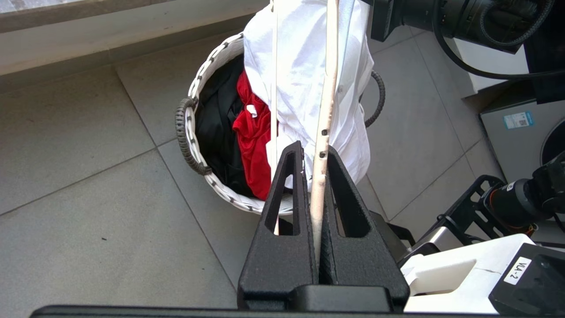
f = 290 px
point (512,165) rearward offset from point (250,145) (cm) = 89.9
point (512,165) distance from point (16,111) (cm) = 196.2
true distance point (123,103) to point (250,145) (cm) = 44.7
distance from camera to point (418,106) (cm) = 132.6
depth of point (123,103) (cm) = 77.4
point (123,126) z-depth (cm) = 76.8
